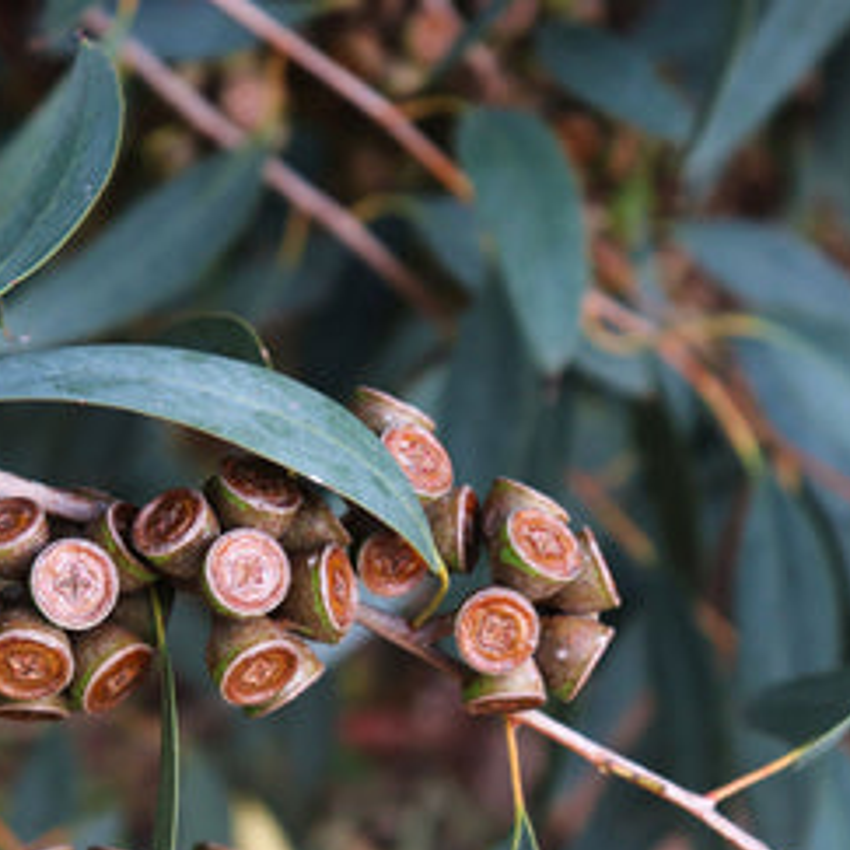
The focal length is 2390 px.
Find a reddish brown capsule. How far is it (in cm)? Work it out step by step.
Position in the image: (323, 596)
Opposite edges: (316, 638), (327, 547)
Size in pixels = sqrt((327 - 316)^2 + (638 - 547)^2) = 92 px
Actual size: about 1.1 cm
Depth = focal length * actual size / size in pixels = 2390 * 1.1 / 92 = 28.6 cm
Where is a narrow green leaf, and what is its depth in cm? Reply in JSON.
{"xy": [215, 411], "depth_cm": 28.1}
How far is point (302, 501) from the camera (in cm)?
29.2
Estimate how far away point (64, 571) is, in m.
0.284
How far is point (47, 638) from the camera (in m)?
0.285
